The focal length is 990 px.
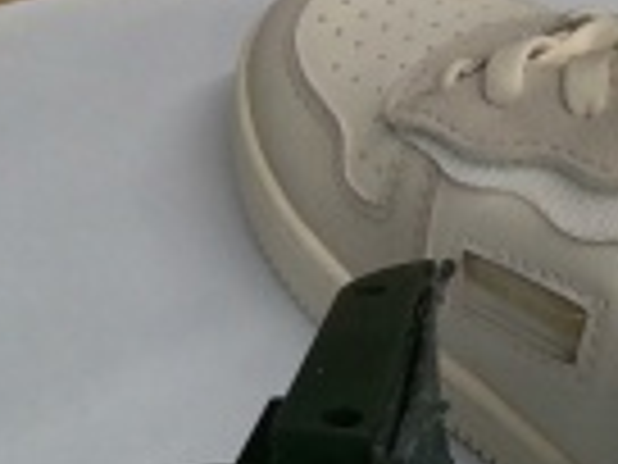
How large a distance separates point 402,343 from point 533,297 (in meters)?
0.054

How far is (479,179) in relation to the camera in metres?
0.140

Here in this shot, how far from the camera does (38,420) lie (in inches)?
6.81

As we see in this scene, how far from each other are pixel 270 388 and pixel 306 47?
0.061 metres

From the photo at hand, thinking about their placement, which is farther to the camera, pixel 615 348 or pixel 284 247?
pixel 284 247

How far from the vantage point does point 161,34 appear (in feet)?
0.769

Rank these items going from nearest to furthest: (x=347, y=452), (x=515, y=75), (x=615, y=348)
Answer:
(x=347, y=452), (x=615, y=348), (x=515, y=75)

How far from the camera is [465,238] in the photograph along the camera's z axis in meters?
0.141

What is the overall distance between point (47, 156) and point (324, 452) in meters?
0.148

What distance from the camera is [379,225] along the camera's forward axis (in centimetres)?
15.8

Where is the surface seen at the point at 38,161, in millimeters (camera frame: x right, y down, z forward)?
(-51, -13, 209)

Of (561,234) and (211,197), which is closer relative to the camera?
(561,234)

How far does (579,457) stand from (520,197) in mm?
42

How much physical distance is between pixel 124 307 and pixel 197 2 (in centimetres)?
8.6

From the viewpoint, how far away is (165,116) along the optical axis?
219mm

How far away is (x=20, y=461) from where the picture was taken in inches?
6.64

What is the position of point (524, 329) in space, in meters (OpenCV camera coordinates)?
(0.030, 0.014, 0.134)

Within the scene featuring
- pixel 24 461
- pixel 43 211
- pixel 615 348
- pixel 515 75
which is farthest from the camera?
pixel 43 211

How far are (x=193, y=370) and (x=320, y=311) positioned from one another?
2.4 cm

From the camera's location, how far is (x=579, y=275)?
130mm

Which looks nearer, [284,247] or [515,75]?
[515,75]

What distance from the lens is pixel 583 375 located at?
13.4 cm

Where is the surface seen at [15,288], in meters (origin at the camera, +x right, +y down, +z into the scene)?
(-0.050, 0.011, 0.190)
